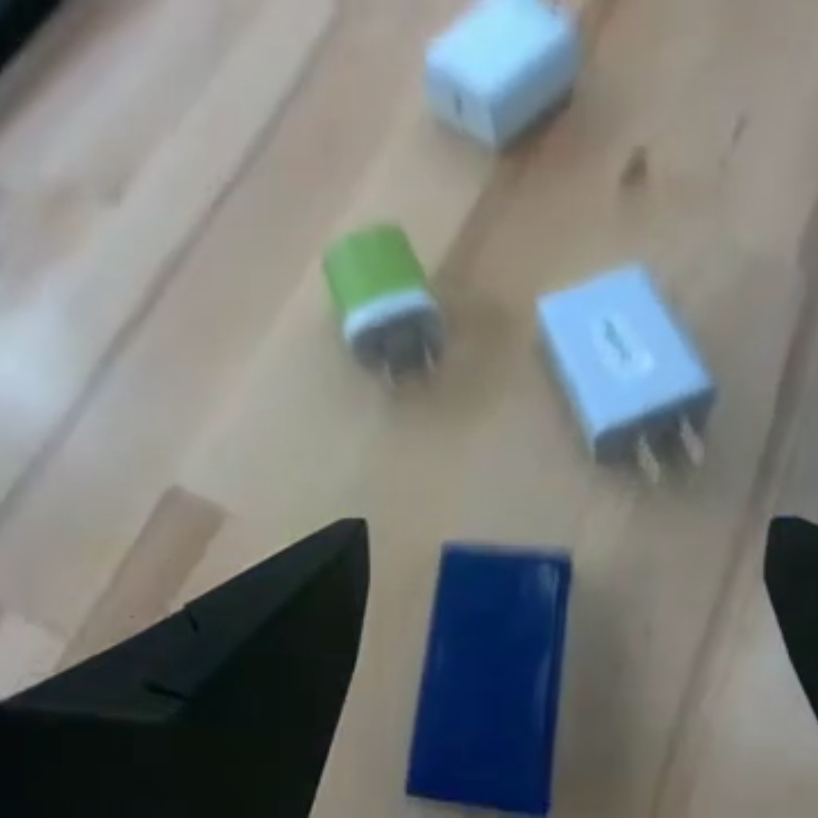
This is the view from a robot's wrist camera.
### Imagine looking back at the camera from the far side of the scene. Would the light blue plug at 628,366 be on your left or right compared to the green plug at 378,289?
left

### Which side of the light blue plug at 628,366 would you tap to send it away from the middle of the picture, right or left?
left

